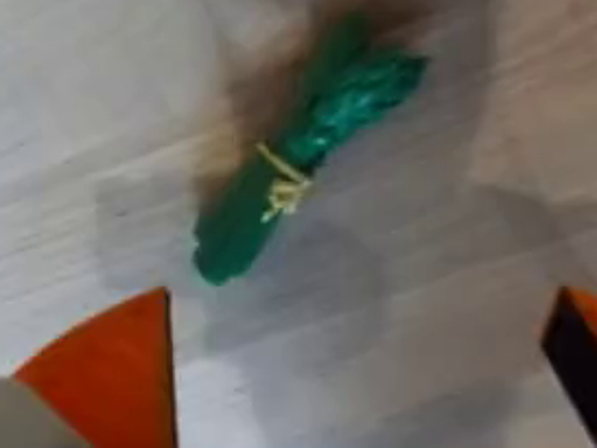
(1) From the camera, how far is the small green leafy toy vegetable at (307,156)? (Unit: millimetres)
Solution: 271
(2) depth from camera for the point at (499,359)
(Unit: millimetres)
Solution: 314
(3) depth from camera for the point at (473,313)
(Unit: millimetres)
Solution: 309
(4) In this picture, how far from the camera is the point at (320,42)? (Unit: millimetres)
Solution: 283
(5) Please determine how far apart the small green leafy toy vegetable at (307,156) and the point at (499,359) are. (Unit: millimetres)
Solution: 112
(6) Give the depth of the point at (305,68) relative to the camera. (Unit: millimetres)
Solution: 283
